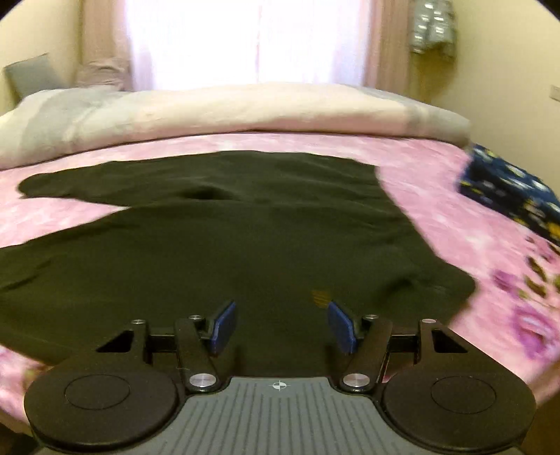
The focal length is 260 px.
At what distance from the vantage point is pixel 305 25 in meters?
1.336

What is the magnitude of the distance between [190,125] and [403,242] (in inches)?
25.36

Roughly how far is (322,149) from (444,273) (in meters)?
0.446

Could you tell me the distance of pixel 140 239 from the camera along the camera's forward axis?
0.268 meters

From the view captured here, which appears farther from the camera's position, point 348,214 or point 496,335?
point 348,214

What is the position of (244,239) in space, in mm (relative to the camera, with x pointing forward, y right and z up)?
(270, -37, 3)

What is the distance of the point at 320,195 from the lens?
35.5 cm

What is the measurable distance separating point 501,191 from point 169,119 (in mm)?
845

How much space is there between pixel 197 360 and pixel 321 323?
137mm

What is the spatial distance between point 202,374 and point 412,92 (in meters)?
2.274

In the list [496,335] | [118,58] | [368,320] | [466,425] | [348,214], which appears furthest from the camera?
[118,58]

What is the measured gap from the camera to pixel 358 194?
0.365 m

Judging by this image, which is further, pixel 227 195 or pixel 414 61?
pixel 414 61

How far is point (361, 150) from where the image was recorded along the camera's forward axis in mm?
602

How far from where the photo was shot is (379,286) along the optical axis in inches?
8.61

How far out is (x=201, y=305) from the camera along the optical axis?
20.3 centimetres

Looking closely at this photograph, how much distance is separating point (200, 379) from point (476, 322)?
0.859ft

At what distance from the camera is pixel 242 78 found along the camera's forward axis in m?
1.582

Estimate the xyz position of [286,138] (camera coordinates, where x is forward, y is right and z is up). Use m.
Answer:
(0.649, 0.016, 0.272)

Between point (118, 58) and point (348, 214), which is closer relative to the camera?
point (348, 214)

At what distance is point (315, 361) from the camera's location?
166mm

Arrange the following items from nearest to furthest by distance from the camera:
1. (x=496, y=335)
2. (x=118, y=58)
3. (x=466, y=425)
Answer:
(x=466, y=425) → (x=496, y=335) → (x=118, y=58)

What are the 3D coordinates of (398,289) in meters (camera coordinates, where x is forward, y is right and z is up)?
(0.219, 0.107, -0.043)
